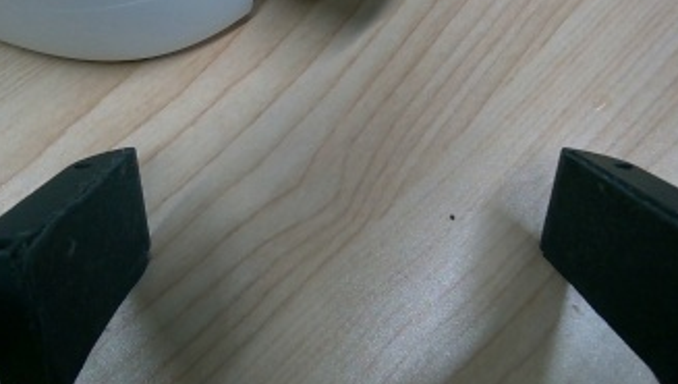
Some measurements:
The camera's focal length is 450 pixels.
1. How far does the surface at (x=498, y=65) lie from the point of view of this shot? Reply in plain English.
The depth is 120 millimetres.
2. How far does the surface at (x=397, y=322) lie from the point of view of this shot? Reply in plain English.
The depth is 93 millimetres.
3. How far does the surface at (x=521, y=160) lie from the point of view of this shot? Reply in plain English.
The depth is 110 millimetres.
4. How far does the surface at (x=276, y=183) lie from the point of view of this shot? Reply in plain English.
The depth is 103 millimetres.
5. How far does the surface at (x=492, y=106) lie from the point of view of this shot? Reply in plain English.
The depth is 115 millimetres.
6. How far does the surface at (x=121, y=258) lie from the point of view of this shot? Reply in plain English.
The depth is 77 millimetres.
